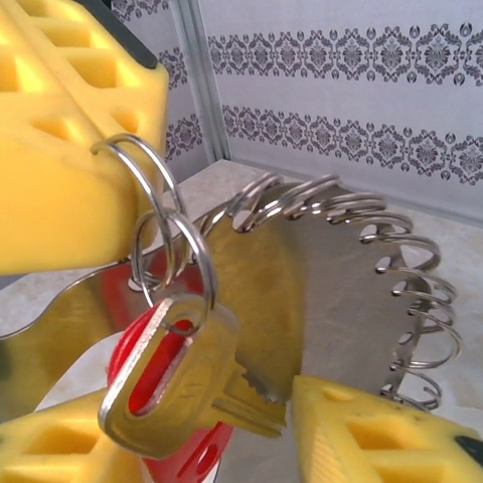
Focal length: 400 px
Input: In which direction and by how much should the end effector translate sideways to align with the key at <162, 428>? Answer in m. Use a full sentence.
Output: The left-right offset of the key at <162, 428> with respect to the end effector is 0.011 m left.
